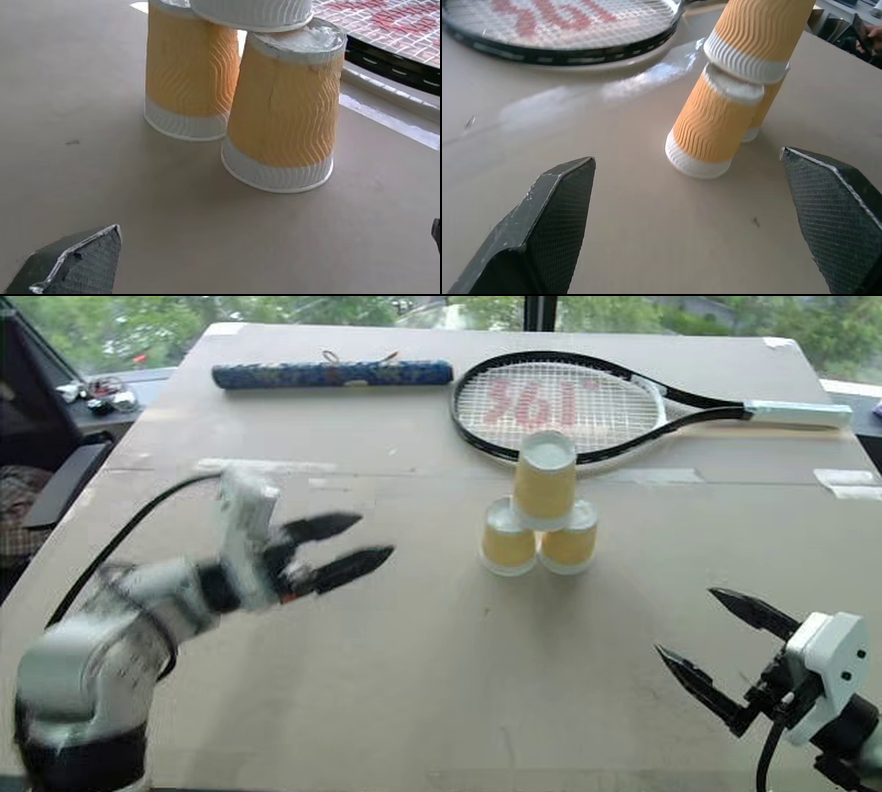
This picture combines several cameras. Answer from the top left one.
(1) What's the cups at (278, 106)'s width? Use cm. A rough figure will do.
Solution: ~6cm
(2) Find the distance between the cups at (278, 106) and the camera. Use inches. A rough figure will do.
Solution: ~9in
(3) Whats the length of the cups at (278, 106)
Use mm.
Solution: ~89mm
